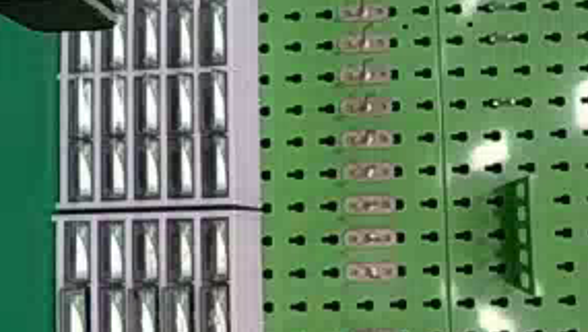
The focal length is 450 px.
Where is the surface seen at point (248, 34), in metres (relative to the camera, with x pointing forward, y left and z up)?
(0.649, 0.062, 0.184)

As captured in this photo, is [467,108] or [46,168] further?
[467,108]

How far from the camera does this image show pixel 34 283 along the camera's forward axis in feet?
1.716

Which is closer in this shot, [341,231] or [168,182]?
[168,182]

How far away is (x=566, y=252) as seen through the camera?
612 mm

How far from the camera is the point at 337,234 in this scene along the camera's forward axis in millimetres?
663

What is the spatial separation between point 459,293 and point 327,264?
200 mm

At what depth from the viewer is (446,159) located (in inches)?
25.76

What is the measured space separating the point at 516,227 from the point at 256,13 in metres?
0.499

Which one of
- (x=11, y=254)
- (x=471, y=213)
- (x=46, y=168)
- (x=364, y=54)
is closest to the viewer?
(x=11, y=254)

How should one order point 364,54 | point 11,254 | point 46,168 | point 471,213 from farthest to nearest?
point 364,54 > point 471,213 > point 46,168 > point 11,254

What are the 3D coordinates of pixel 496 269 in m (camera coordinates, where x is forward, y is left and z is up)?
(0.629, -0.301, -0.153)

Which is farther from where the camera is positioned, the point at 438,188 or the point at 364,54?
the point at 364,54

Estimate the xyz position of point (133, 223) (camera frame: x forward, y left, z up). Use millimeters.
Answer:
(545, 190, -70)

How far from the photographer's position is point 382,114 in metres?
0.676

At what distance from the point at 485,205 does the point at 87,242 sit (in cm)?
53.8

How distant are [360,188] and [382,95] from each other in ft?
0.479

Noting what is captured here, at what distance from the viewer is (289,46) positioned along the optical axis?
71.7 centimetres

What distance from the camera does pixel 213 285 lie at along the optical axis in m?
0.518

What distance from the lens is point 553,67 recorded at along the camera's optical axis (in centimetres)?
65.6

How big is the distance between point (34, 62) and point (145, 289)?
0.964 ft

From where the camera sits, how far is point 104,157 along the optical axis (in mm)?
566

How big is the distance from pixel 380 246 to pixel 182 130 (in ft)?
1.056
